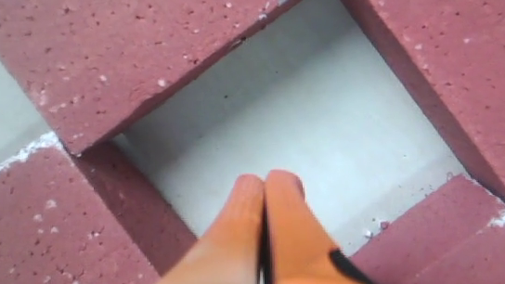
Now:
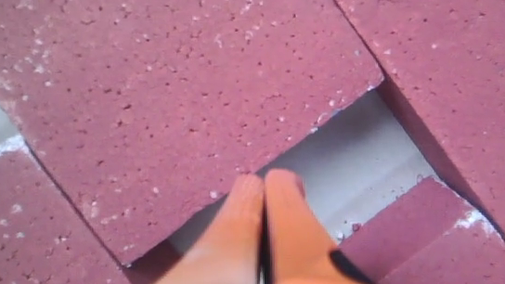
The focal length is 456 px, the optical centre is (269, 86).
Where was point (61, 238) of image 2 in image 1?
[94, 234]
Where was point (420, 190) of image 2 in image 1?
[450, 188]
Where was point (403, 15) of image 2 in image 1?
[434, 9]
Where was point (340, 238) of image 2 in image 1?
[368, 236]
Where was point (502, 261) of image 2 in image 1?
out of view
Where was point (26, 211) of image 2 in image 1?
[60, 206]
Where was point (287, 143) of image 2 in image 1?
moved
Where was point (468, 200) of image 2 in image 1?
[501, 199]
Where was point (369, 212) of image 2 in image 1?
[398, 209]
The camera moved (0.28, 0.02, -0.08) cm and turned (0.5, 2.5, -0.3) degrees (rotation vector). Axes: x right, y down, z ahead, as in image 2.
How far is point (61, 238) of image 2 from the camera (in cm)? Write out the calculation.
Match in image 1: (94, 234)
Lens distortion: small
Corrected for the turn = (94, 234) rotated by (-0.5, -2.5, 0.3) degrees = (69, 240)
Parallax in x = 69 - 61 = 8 px, too small to triangulate
Depth by eye ~ 16.8 cm
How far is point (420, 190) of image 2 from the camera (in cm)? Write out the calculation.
Match in image 1: (450, 188)
Lens distortion: small
Corrected for the turn = (450, 188) rotated by (-0.5, -2.5, 0.3) degrees = (427, 191)
Parallax in x = 427 - 420 = 7 px, too small to triangulate
Depth by eye ~ 21.1 cm
